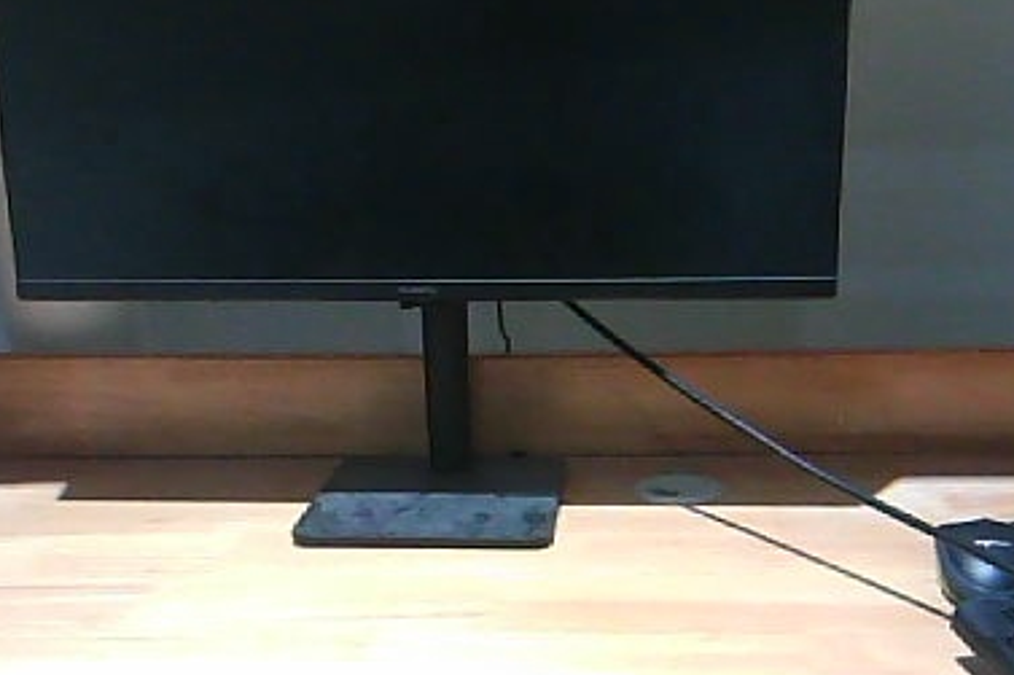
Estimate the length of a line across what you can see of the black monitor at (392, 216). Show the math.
Physical span: about 54.0 cm
Endpoints: (9, 216), (837, 216)
Apparent span = 837 - 9 = 828 px
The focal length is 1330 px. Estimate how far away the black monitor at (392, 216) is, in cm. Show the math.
Distance = focal length * physical span / apparent span = 1330 * 54.0 / 828 = 86.7 cm
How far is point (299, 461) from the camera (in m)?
1.047
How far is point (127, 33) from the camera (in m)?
0.838
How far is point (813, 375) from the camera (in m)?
1.047
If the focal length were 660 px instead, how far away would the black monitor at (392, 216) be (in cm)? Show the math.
Distance = focal length * physical span / apparent span = 660 * 54.0 / 828 = 43.0 cm
